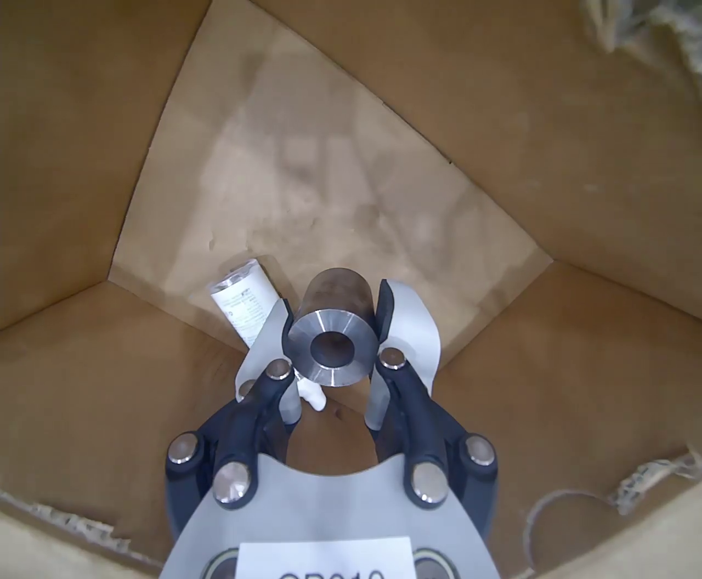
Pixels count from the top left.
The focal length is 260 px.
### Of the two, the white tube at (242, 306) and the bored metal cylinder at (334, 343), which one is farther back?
The white tube

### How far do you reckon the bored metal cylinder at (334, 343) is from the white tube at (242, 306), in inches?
Roughly 3.8 in

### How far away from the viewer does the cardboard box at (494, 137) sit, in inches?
Roughly 4.6 in

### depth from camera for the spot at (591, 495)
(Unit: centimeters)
Roughly 12.0 cm

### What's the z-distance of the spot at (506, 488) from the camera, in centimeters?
Roughly 15.5 cm

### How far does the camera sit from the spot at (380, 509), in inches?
Roughly 2.6 in

